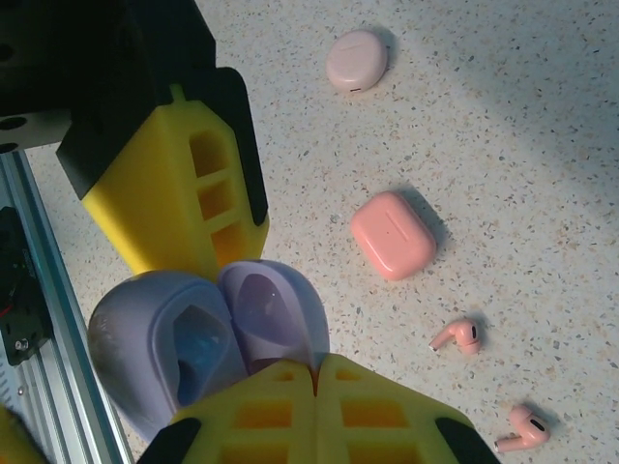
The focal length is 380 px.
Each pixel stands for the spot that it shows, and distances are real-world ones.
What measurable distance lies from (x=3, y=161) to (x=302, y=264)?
1.638 ft

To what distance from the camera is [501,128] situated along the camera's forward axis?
25.6 centimetres

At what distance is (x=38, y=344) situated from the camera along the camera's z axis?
0.419 m

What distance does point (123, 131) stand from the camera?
8.5 centimetres

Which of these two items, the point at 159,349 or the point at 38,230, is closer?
the point at 159,349

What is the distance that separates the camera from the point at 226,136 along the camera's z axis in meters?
0.090

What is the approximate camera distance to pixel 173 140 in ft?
0.260

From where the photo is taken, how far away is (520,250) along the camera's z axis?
239 millimetres

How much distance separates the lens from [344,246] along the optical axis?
0.951 ft

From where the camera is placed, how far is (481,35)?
0.272 meters

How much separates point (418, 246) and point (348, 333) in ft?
0.274

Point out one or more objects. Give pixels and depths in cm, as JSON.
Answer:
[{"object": "shut coral case", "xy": [392, 235], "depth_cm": 25.5}, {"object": "shut pale pink case", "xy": [357, 60], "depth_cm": 29.1}, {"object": "lid", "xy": [276, 307], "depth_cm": 8.4}]

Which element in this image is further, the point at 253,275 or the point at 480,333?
the point at 480,333

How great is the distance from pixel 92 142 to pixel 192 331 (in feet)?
0.181

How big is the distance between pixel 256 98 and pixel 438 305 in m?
0.243

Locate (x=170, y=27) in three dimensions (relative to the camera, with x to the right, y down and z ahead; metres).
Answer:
(-0.030, -0.044, 0.080)

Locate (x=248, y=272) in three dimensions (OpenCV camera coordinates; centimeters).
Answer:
(-1.4, 0.8, 8.2)

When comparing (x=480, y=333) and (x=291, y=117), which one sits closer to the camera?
(x=480, y=333)
